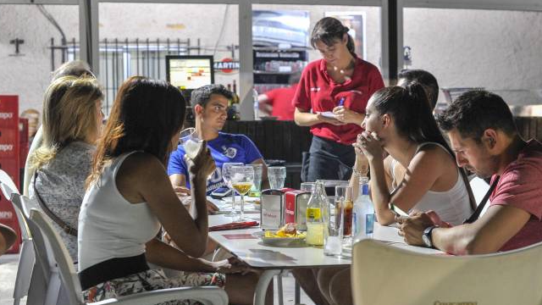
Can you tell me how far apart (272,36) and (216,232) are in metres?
5.59

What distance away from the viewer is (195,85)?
722 centimetres

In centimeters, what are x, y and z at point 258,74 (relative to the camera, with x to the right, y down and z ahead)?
(-13, -82, 753)

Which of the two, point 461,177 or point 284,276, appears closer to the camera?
point 461,177

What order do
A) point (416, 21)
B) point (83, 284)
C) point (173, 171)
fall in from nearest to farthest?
point (83, 284), point (173, 171), point (416, 21)

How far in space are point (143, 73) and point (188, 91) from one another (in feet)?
12.0

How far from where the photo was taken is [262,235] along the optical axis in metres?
2.49

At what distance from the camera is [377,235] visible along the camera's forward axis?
2.44m

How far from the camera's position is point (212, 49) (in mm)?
10265

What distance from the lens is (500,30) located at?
390 inches

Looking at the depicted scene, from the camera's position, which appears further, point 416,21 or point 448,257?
point 416,21

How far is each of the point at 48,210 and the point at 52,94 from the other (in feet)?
1.61

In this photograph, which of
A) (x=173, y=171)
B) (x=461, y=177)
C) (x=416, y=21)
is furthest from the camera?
(x=416, y=21)

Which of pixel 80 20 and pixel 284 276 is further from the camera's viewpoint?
pixel 80 20

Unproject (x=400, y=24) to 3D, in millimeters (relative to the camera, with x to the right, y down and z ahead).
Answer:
(1354, -1336, 7450)

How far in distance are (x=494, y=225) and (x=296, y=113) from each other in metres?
2.90

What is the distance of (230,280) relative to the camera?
7.90ft

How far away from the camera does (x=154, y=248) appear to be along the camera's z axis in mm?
2464

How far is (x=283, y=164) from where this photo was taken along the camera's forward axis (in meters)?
6.59

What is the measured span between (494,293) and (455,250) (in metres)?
0.56

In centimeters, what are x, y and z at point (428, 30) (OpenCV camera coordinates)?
(207, -161, 942)

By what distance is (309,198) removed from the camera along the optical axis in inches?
97.5

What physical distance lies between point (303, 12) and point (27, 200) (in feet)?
20.3
